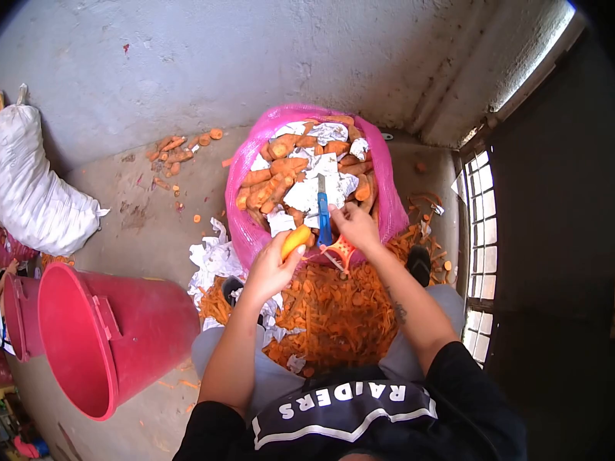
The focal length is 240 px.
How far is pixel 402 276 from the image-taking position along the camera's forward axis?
1.228 feet

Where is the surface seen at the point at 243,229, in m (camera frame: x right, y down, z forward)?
(-0.140, -0.002, 0.502)

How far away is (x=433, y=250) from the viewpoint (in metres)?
0.84

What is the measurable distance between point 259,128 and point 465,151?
2.813ft

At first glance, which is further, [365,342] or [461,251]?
[461,251]

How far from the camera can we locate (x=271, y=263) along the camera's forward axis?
0.36 meters

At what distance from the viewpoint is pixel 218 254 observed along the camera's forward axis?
80.6 cm

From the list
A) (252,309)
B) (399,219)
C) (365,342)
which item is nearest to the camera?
(252,309)

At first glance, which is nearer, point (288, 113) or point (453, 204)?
point (288, 113)

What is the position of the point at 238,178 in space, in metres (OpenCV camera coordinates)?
(-0.169, -0.131, 0.554)

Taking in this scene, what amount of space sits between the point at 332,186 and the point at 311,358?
1.954 ft

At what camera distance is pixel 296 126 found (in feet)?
1.88

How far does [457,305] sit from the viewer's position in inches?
15.32

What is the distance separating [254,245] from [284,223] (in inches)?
3.42

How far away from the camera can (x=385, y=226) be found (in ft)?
1.74

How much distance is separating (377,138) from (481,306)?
2.205 ft

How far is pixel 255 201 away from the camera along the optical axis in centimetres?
56.4

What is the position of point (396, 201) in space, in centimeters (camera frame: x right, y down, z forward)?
(21.4, -7.1, 53.8)

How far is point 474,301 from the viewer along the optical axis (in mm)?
678

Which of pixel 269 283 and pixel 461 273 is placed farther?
pixel 461 273

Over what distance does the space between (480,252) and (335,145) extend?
691 millimetres

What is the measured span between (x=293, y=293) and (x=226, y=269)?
0.849 ft

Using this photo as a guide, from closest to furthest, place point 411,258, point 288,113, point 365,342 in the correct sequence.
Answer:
1. point 288,113
2. point 365,342
3. point 411,258
